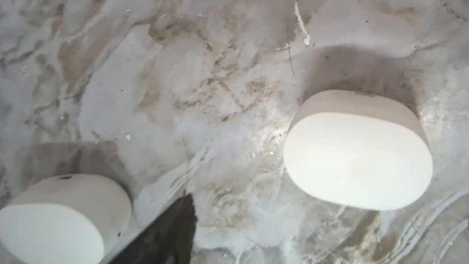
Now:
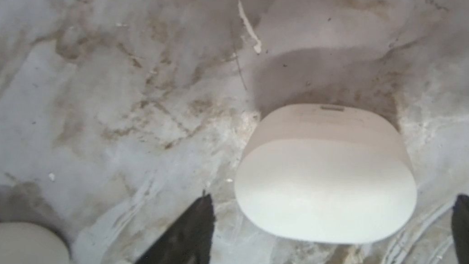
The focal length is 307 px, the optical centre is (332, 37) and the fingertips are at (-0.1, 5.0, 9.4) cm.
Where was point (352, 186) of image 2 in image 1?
[380, 156]
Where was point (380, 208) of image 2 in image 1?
[403, 179]
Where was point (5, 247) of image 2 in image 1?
[88, 191]
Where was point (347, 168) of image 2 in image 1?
[376, 143]
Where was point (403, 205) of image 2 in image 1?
[422, 179]
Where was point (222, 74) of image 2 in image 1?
[276, 61]
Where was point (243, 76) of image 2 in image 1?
[292, 64]
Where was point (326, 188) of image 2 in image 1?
[358, 157]
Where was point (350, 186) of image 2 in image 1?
[379, 157]
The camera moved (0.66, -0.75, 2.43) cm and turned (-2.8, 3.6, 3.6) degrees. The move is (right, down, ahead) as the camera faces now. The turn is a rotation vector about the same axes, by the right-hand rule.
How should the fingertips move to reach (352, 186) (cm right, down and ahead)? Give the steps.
In image 1: (380, 156)
Lens distortion: small
With the camera's turn undone = (380, 156) rotated by (2.8, -3.6, -3.6) degrees = (366, 136)
Disparity in y = 136 − 186 = -50 px
Pixels from centre = 136 − 37 = 99 px
Depth = (focal length × move down − pixels from centre × move ahead) / disparity = (307 × (-0.75) − 99 × 2.43) / (-50) = (-230.25 − 240.57) / (-50) = -470.82 / (-50) = 9.4 cm
Right of the camera ≈ 0.6 cm
Down from the camera ≈ 4.3 cm
Offset = (right, down, depth) − fingertips = (0.6, 4.3, 9.4) − (-0.1, 5.0, 9.4) = (0.7, -0.7, 0.0) cm
Between the fingers? yes
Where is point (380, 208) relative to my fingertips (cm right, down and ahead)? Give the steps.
In image 1: (403, 179)
Lens distortion: small
With the camera's turn undone = (403, 179) rotated by (2.8, -3.6, -3.6) degrees = (390, 156)
Disparity in y = 156 − 208 = -52 px
Pixels from centre = 156 − 37 = 119 px
Depth = (focal length × move down − pixels from centre × move ahead) / disparity = (307 × (-0.75) − 119 × 2.43) / (-52) = (-230.25 − 289.17) / (-52) = -519.42 / (-52) = 10.0 cm
Right of the camera ≈ 1.6 cm
Down from the camera ≈ 5.2 cm
Offset = (right, down, depth) − fingertips = (1.6, 5.2, 10.0) − (-0.1, 5.0, 9.4) = (1.7, 0.2, 0.6) cm
Between the fingers? yes
